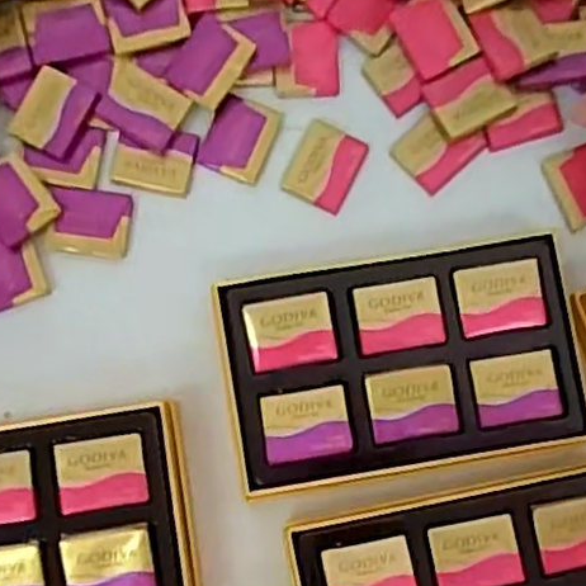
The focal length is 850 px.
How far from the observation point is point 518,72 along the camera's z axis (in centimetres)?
43.6

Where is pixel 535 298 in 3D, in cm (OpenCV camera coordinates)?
(11.4, 0.3, 39.4)

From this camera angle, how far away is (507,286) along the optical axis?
0.395m

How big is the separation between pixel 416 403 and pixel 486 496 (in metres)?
0.053

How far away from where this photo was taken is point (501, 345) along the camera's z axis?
0.391 m

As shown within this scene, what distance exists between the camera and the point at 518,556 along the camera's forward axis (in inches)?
14.41

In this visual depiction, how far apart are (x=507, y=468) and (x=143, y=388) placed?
184 mm

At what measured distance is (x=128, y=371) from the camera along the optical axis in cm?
43.1

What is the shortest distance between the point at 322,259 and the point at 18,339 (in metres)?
0.156

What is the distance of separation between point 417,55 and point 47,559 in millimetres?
304

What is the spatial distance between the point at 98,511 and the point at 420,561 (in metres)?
0.147

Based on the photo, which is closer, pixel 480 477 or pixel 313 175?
pixel 480 477

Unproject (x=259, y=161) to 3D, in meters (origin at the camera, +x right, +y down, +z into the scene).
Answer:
(-0.016, -0.064, 0.444)

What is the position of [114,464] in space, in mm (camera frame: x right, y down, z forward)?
(-80, 78, 383)

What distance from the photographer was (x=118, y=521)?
0.375 metres

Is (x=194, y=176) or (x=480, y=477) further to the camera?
(x=194, y=176)

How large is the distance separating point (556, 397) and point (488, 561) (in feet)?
0.267

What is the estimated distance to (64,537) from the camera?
1.223 feet

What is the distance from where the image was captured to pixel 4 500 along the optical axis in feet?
1.250

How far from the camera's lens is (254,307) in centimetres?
39.6
